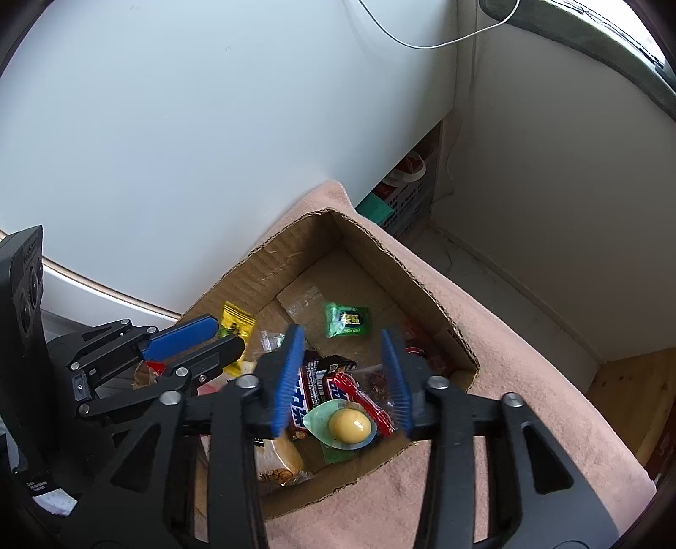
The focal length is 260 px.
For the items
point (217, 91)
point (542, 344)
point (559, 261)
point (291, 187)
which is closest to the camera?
point (217, 91)

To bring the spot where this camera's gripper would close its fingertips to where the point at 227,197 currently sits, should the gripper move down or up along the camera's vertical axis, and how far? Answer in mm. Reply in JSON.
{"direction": "up", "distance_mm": 102}

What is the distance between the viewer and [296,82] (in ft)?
0.638

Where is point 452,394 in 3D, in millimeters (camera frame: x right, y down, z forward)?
(35, 39, 69)

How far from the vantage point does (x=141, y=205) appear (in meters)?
0.158

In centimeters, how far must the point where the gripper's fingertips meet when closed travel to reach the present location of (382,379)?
5.8

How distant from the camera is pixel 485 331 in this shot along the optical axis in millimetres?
191

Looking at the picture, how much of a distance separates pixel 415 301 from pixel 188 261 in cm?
21.2

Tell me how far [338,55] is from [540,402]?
1.244ft

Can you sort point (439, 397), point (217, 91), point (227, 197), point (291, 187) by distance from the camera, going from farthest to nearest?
point (291, 187) → point (227, 197) → point (217, 91) → point (439, 397)

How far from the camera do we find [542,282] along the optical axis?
2.164ft

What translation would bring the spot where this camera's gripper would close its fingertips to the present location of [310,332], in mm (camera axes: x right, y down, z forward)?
(-26, 20, 89)

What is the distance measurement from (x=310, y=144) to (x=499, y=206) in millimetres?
571

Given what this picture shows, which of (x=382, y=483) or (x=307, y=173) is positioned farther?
(x=307, y=173)

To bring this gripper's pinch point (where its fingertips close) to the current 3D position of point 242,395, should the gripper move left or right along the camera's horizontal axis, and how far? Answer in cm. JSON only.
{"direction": "left", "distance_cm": 3.1}

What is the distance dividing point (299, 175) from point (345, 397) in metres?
0.231

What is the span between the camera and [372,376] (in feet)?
0.535

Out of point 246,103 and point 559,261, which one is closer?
point 246,103

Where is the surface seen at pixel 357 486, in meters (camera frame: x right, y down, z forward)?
(0.015, 0.189, 0.166)

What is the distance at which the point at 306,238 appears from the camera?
0.212m

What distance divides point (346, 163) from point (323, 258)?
160 mm

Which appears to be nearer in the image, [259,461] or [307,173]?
[259,461]

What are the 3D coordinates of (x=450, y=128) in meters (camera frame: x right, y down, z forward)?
(0.263, -0.330, 0.516)

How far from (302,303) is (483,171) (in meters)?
0.574

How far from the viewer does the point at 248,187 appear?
23.7 centimetres

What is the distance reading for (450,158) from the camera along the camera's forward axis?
1.971ft

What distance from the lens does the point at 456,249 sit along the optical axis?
0.922m
